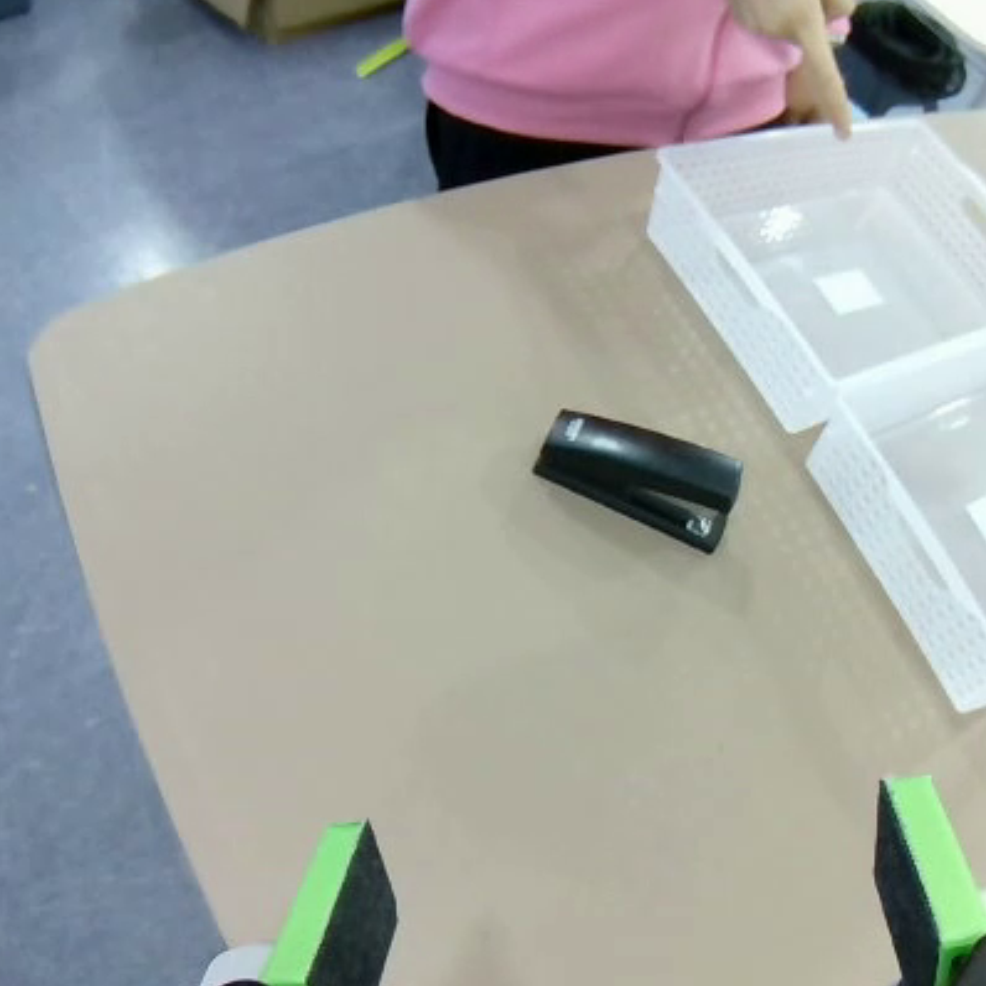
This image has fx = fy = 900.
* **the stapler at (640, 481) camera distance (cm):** 50.0
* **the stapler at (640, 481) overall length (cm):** 11.0
